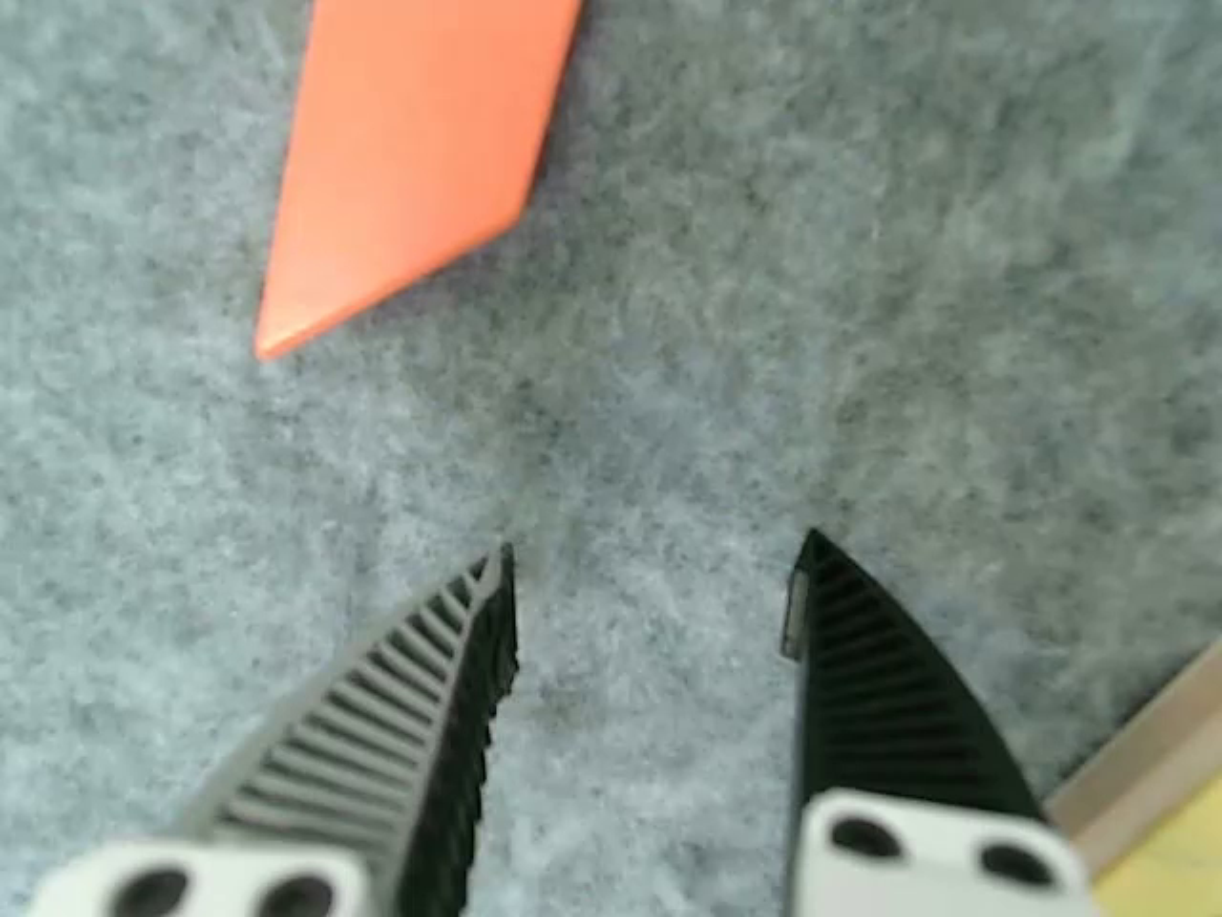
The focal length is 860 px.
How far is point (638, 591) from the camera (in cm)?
12.8
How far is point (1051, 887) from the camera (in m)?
0.069
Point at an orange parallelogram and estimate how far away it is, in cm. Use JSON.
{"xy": [426, 96], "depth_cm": 9.1}
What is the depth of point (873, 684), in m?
0.094
